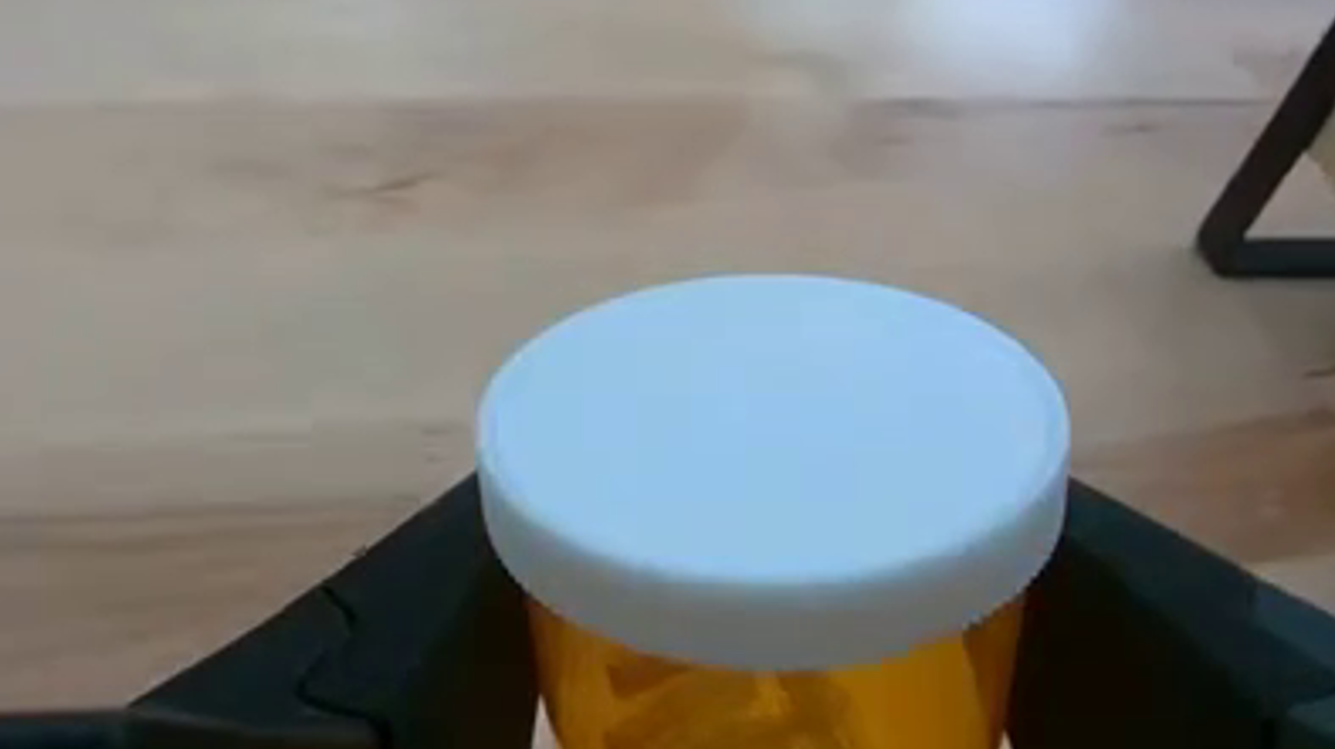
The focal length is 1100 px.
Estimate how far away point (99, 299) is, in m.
0.185
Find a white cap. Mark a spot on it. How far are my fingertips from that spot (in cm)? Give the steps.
Where the fingertips would meet: pixel (749, 500), depth ≈ 11.0 cm
White cap: pixel (777, 438), depth ≈ 8.1 cm
Forward = object depth - fingertip depth = 8.1 - 11.0 = -2.9 cm
Right of the fingertips ≈ -0.1 cm
Down from the fingertips ≈ -0.9 cm
Straight-line distance = √(forward² + right² + down²) = √((-2.9)² + (-0.1)² + (-0.9)²) = 3.0 cm
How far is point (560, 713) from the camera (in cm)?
8.5
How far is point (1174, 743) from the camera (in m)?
0.068
